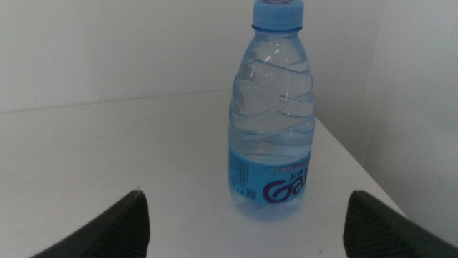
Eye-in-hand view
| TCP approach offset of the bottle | 0.107 metres |
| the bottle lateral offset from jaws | right: 0.023 metres |
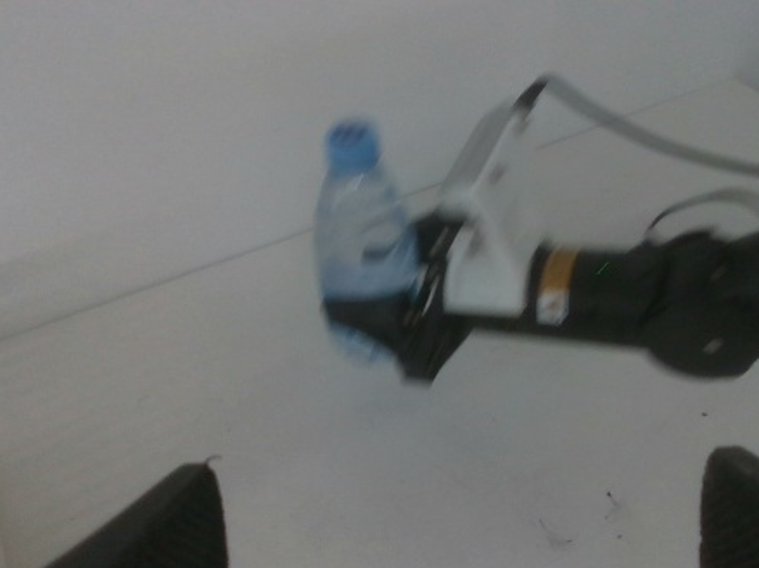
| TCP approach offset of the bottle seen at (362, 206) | 0.355 metres |
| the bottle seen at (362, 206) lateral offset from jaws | left: 0.049 metres |
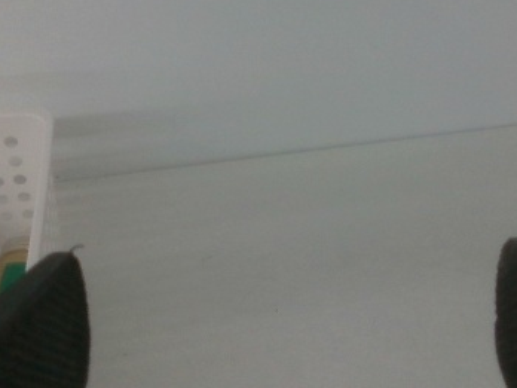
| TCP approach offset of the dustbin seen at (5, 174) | 0.338 metres |
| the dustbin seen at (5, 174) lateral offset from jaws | left: 0.195 metres |
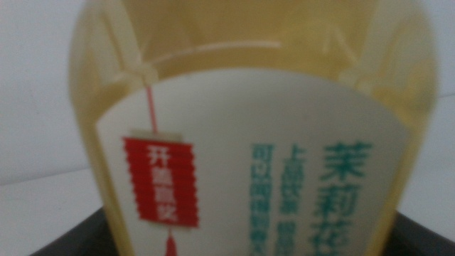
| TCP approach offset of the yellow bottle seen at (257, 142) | 0.061 metres |
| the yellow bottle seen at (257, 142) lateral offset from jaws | right: 0.012 metres |
